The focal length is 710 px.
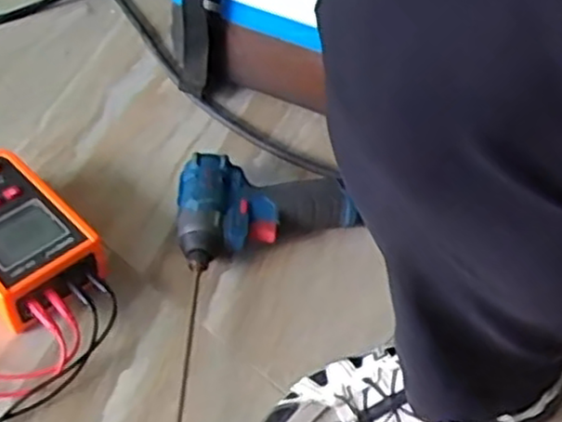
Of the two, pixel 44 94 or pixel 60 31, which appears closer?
pixel 44 94

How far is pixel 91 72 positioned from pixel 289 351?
1.501ft

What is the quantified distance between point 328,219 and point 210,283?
0.133 metres

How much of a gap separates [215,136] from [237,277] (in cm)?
20.2

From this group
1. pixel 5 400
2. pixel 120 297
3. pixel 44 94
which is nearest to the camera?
pixel 5 400

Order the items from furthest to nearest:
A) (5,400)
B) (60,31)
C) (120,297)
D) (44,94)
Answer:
(60,31), (44,94), (120,297), (5,400)

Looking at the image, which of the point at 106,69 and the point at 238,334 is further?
the point at 106,69

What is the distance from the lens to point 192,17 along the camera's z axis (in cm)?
79.8

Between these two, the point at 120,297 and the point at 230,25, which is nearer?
the point at 120,297

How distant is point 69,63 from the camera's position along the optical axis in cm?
87.7

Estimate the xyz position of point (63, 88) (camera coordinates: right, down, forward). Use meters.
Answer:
(-0.260, -0.146, 0.840)

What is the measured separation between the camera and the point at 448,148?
0.214 meters

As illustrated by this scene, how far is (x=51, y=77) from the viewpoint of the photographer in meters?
0.849

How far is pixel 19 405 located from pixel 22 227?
15.4cm

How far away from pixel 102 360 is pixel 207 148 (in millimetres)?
288

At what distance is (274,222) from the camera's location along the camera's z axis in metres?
0.676

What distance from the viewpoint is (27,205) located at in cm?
64.0

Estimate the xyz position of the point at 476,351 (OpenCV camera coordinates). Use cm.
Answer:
(11.0, 8.0, 40.8)

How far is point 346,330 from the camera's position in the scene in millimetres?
649

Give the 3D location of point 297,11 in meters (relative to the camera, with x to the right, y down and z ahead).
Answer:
(0.017, -0.209, 0.748)

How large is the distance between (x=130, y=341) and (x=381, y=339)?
0.224 m

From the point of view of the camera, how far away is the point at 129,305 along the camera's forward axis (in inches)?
25.26

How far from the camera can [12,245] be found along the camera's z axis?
0.608m
